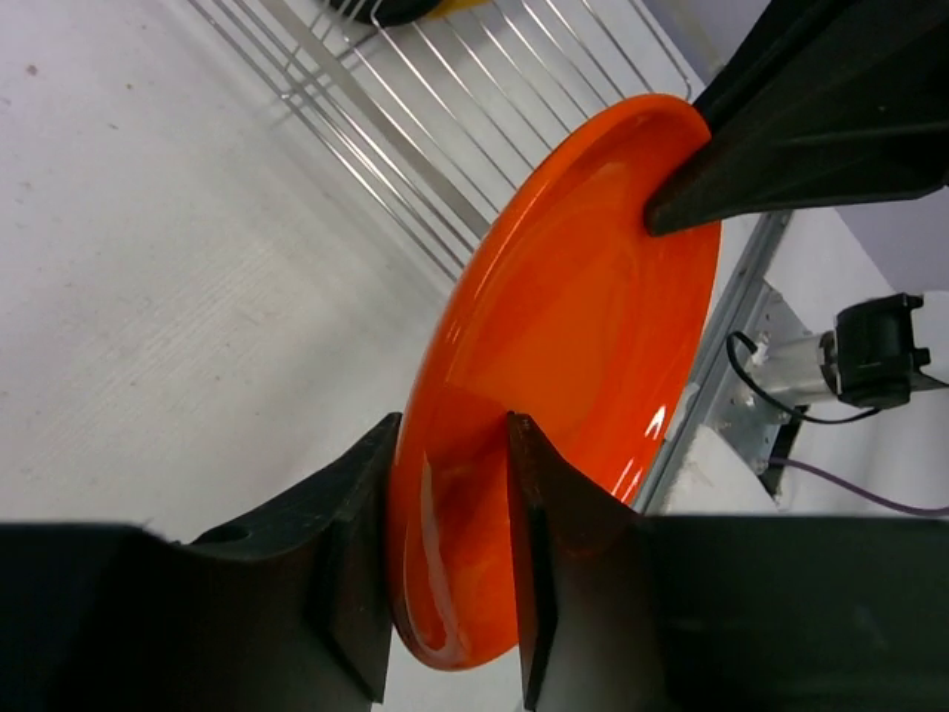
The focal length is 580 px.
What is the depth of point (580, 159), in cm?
12.9
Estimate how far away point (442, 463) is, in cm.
13.5
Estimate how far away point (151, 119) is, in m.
0.347
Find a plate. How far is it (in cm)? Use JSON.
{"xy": [593, 328], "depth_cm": 17.6}
